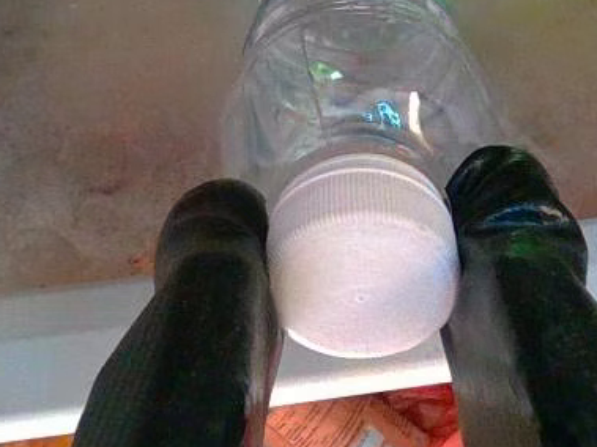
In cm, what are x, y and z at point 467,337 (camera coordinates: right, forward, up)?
(2.3, 8.7, -1.5)

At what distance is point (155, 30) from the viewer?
236mm

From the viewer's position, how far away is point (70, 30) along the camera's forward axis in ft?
0.789

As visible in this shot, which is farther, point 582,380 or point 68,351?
point 68,351

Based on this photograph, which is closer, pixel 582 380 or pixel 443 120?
pixel 582 380

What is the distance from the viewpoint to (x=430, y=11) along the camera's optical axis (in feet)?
0.475

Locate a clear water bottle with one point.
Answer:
(347, 90)

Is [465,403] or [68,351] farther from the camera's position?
[68,351]

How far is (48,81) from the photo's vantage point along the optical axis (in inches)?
8.66

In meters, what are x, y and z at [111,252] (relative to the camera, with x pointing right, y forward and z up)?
(-0.048, 0.164, -0.007)

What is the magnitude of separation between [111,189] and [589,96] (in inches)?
5.90

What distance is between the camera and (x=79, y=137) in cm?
19.8

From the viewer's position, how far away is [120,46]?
231mm

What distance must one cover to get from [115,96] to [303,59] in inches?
3.84

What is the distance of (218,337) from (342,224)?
0.026 meters

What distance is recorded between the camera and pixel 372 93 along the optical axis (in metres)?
0.120

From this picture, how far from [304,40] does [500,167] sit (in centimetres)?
6.3

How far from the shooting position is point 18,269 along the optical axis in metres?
0.163
